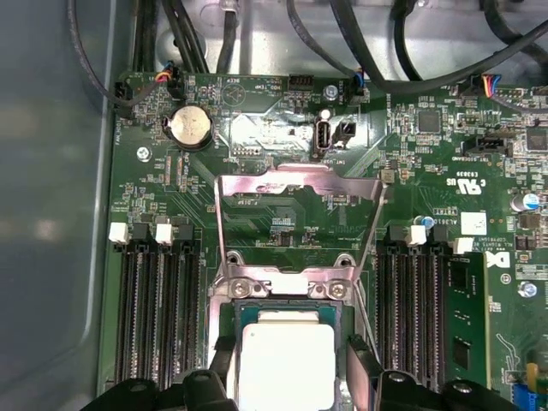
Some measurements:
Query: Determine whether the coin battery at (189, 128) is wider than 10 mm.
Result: yes
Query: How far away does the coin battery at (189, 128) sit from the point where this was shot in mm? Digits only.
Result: 167
